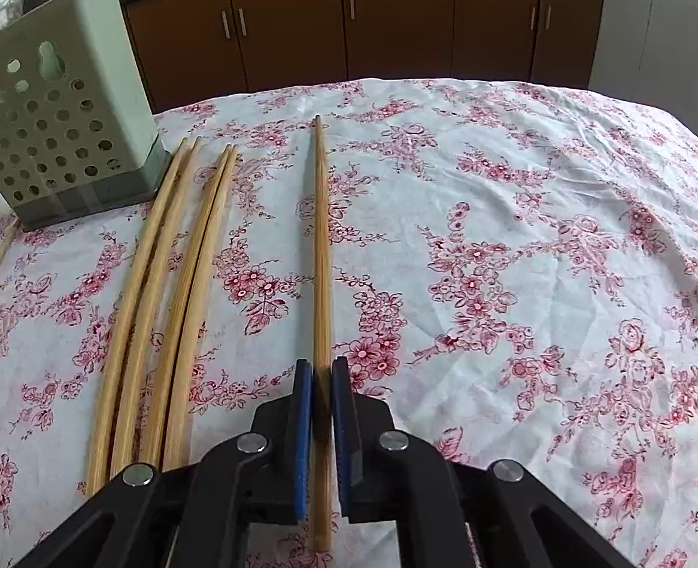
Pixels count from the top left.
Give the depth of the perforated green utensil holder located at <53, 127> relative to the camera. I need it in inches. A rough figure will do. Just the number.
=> 6
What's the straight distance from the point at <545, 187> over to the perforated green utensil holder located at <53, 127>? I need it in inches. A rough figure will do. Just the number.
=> 11
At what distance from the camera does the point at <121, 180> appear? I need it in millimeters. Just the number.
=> 184
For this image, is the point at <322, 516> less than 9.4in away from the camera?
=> yep
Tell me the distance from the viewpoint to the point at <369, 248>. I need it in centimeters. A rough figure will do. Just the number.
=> 17
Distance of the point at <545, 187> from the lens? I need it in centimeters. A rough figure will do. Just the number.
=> 20
